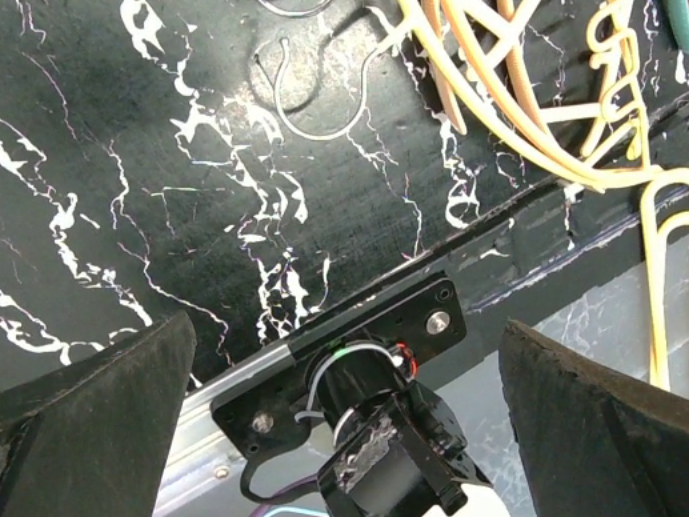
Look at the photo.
- depth of the spot at column 668, row 165
Options: 181 cm | 69 cm | 112 cm | 43 cm
- 43 cm
- Estimate the distance between the camera and the spot at column 411, row 407.
Options: 29 cm | 57 cm
- 29 cm
- What's the camera's distance to the spot at column 303, row 135?
Options: 7 cm | 30 cm | 15 cm | 62 cm
- 30 cm
- For the log: distance between the spot at column 411, row 407 and the spot at column 303, row 135?
Options: 8 cm | 16 cm | 2 cm | 4 cm
- 16 cm
- Would you say the spot at column 543, row 15 lies more than 60 cm from where the camera is?
Options: Yes | No
- No
- What is the depth value of the spot at column 132, row 197?
Options: 28 cm | 18 cm
- 28 cm
